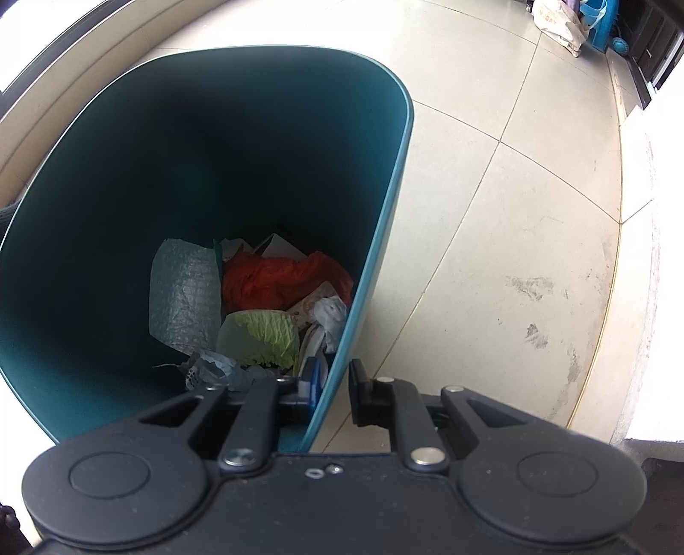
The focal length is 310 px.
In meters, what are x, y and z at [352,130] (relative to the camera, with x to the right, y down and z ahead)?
(0.009, -0.086, 0.160)

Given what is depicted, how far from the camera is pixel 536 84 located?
506mm

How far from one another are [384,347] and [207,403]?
0.289m

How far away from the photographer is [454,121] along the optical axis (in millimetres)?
466

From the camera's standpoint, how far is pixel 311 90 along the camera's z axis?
148 mm

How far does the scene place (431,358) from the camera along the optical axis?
0.340m

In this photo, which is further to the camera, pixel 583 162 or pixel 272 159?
pixel 583 162

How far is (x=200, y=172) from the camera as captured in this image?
0.748ft

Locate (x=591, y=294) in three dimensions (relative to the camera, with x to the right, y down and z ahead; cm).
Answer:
(36.2, 1.1, 34.3)

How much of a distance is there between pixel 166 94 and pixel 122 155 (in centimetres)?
5.2

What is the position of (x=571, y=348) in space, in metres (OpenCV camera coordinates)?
(0.306, 0.079, 0.323)

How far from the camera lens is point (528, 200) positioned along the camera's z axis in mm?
402

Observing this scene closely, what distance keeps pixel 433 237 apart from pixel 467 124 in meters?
0.249

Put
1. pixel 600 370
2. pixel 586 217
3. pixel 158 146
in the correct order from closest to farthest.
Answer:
1. pixel 158 146
2. pixel 600 370
3. pixel 586 217

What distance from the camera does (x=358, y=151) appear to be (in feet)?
0.555

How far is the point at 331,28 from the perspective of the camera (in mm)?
602

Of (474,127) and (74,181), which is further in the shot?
(474,127)

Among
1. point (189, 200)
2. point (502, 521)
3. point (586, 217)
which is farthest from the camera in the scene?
point (586, 217)

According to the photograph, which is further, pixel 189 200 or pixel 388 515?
pixel 189 200

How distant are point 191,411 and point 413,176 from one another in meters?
0.435

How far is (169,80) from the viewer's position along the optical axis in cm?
15.3

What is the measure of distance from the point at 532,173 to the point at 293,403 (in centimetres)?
51.5

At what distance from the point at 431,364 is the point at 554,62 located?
89.2 centimetres
